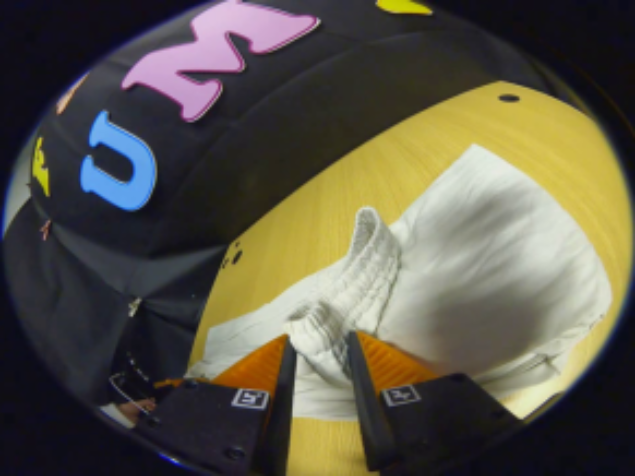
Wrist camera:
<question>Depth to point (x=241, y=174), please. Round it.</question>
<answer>43 centimeters</answer>
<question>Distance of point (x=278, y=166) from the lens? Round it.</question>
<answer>43 centimeters</answer>
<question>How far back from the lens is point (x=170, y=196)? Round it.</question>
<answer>42 centimeters</answer>
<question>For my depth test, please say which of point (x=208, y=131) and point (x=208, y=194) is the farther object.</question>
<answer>point (x=208, y=194)</answer>
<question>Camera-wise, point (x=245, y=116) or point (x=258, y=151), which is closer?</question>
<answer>point (x=245, y=116)</answer>
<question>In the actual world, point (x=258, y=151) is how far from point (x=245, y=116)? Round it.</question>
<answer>9 centimeters</answer>
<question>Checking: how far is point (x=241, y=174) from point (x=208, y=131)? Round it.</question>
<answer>14 centimeters</answer>
